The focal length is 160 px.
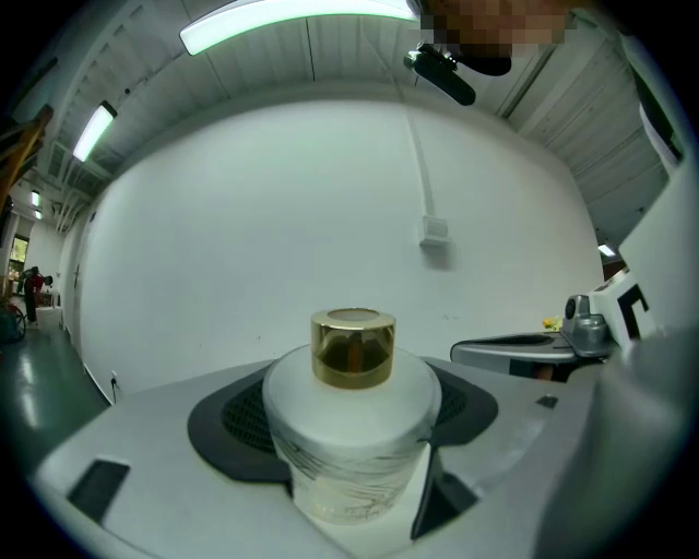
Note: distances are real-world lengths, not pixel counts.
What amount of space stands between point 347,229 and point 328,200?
132 millimetres

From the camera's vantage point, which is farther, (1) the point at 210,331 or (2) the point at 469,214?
(2) the point at 469,214

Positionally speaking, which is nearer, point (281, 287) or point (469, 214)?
point (281, 287)

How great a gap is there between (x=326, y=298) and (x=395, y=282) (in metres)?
0.209

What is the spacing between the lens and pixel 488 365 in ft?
0.326

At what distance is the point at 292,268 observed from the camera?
0.481 metres

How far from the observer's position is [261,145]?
585 mm

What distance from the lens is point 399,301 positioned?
0.463 meters

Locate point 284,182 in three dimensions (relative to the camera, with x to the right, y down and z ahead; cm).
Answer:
(-24.4, -35.9, 53.9)

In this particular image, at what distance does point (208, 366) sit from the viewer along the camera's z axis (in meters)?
0.419

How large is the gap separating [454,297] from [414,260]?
0.179 meters

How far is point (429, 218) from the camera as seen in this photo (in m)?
0.467

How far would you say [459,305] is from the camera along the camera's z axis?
467 millimetres

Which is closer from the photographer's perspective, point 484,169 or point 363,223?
point 363,223

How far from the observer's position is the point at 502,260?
50.3 cm

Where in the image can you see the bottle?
[350,448]

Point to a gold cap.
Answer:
(354,347)

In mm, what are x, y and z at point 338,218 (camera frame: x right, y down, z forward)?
(-39, -194, 511)

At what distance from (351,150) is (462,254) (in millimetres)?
591
